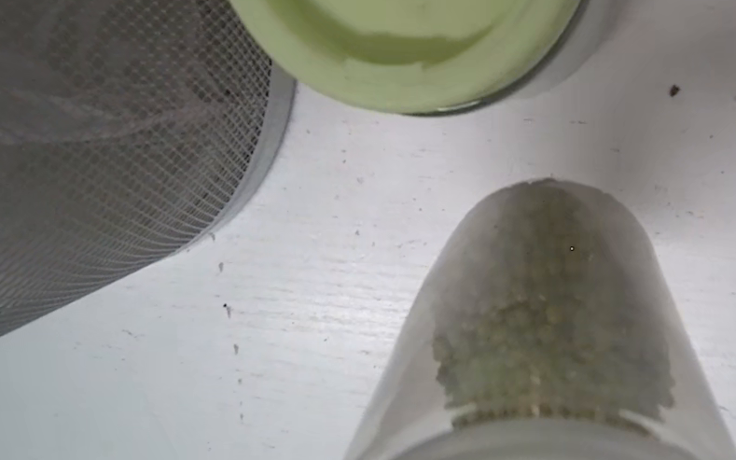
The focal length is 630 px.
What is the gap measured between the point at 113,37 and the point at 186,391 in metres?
0.17

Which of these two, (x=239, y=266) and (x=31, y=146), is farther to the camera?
(x=239, y=266)

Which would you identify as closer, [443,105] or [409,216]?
[443,105]

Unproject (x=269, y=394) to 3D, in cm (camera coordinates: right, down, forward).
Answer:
(-3.9, 6.6, 30.1)

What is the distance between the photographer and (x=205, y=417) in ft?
1.04

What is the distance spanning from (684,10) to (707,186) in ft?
0.20

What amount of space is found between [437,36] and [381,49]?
0.042 ft

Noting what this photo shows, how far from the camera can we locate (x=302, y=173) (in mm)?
271

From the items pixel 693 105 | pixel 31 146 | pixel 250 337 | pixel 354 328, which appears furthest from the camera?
pixel 250 337

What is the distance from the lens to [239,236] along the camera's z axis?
0.29 meters

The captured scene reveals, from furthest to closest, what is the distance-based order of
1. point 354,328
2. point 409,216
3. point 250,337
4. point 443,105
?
point 250,337 > point 354,328 > point 409,216 > point 443,105

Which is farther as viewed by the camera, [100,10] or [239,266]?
[239,266]

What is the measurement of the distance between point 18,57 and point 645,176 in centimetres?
18.5

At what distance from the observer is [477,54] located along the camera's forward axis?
0.415 ft

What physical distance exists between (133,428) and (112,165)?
173 mm

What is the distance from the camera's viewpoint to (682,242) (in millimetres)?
213

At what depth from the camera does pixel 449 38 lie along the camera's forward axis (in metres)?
0.13

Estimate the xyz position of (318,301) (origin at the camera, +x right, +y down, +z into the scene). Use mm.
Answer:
(-17, 27, 281)

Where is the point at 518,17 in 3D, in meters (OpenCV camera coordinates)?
(0.030, -0.040, 0.121)

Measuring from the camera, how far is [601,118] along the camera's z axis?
0.22 metres

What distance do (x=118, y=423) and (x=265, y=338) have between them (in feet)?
0.29

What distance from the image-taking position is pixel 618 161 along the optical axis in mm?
217

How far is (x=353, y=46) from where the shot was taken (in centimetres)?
13.9
